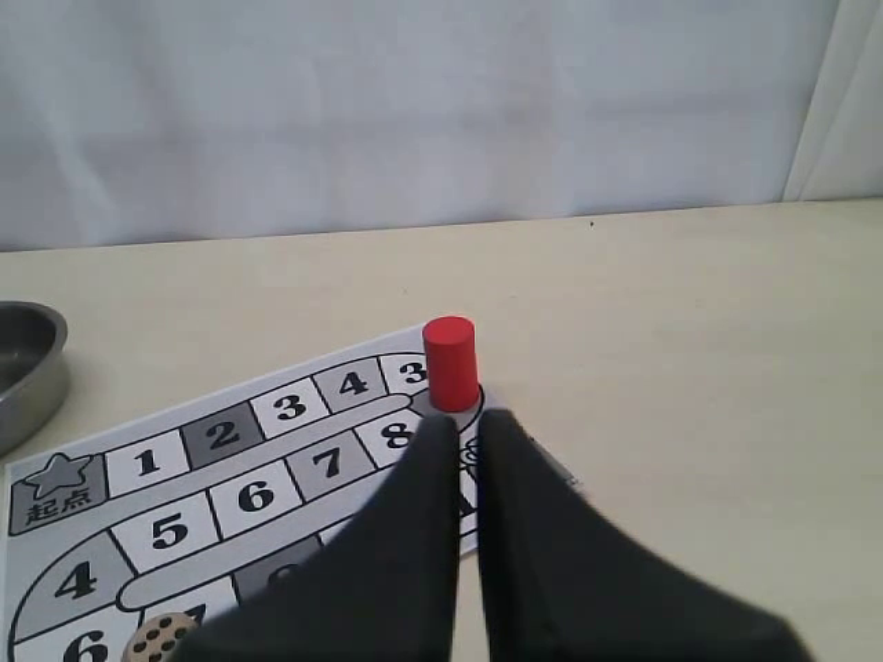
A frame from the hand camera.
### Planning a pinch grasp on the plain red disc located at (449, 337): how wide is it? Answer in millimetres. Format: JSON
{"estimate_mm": 32}

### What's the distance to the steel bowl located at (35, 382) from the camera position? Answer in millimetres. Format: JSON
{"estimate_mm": 442}

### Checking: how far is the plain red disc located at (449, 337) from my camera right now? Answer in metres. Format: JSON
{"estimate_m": 0.425}

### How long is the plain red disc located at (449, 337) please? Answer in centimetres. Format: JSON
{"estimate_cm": 6.2}

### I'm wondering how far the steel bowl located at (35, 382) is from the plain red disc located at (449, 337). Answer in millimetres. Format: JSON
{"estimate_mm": 268}

